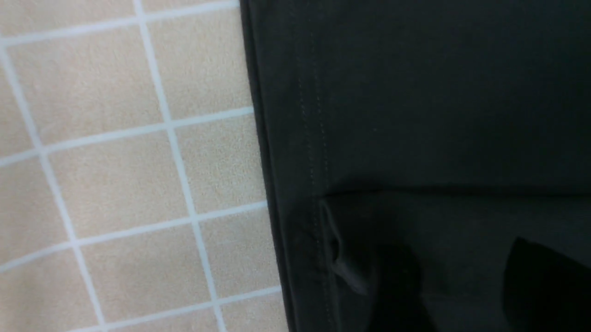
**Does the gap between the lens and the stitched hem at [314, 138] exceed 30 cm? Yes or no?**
no

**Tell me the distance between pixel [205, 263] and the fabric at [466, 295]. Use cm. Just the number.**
10.6

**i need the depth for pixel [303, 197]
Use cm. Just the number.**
16.6

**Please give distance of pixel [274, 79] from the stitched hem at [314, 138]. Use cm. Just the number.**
2.7

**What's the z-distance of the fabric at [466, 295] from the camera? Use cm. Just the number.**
16.6

